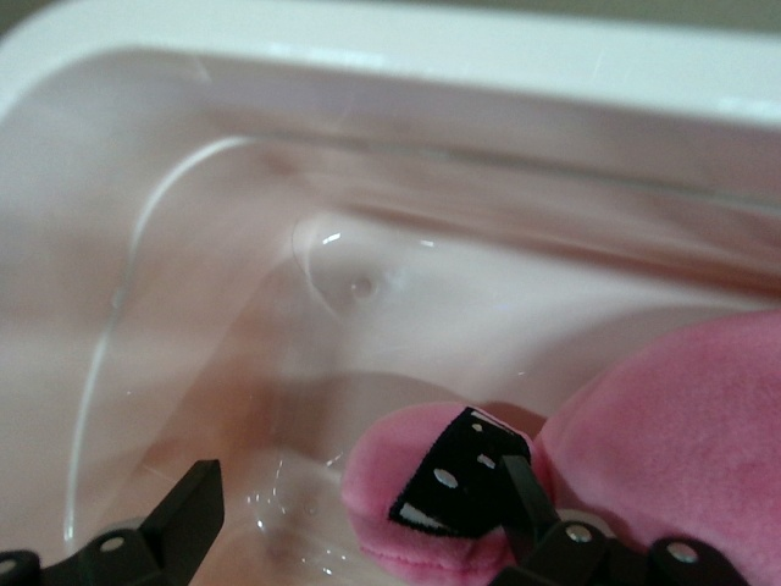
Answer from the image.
Input: The hot-pink plush toy located at (x=665, y=448) — left of the gripper or not?
Output: No.
